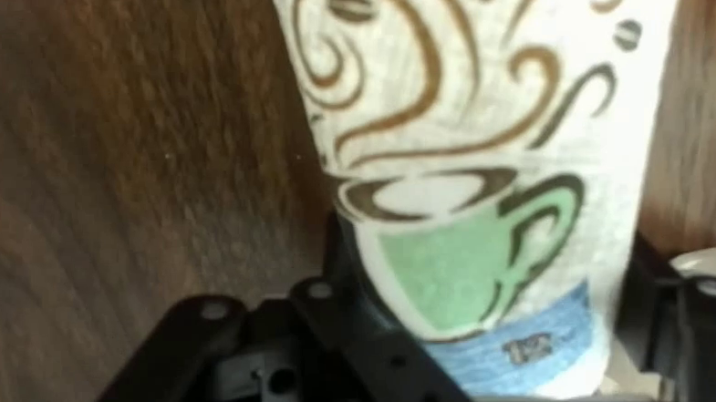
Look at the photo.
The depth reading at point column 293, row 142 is 17.5 centimetres.
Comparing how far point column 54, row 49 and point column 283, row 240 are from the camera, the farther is point column 283, row 240.
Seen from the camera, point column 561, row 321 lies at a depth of 13.5 centimetres.
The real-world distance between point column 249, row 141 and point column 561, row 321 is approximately 8.7 centimetres.
